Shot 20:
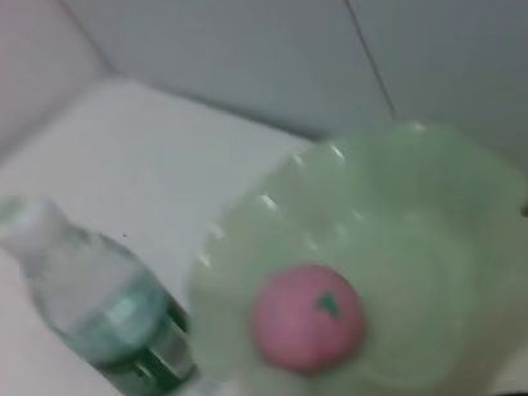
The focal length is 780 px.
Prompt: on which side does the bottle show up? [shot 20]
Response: left

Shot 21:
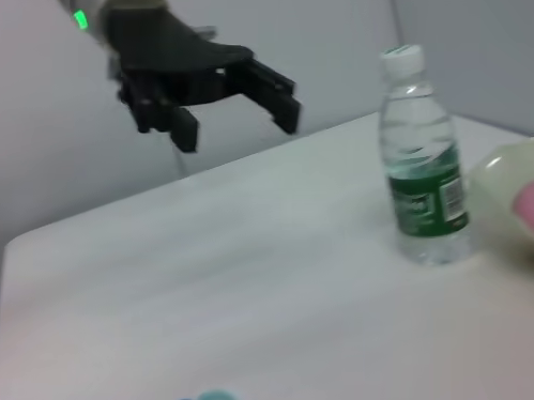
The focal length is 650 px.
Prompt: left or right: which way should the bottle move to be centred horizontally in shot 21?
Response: left

